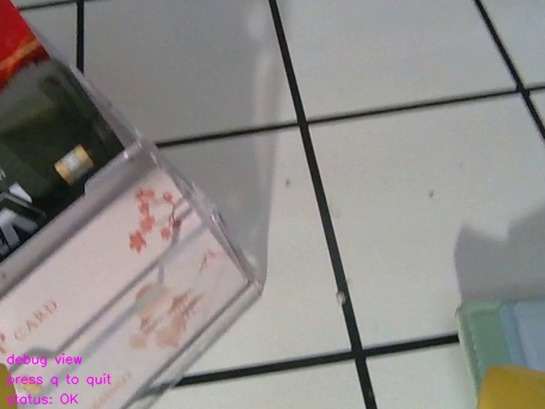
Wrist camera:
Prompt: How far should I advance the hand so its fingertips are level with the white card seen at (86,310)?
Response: 1.7 inches

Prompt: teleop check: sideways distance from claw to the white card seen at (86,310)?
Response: left: 1.8 inches

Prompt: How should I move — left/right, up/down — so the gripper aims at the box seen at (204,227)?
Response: left: 0.5 inches; up: 0.0 inches

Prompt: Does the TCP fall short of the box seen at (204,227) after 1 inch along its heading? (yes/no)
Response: yes

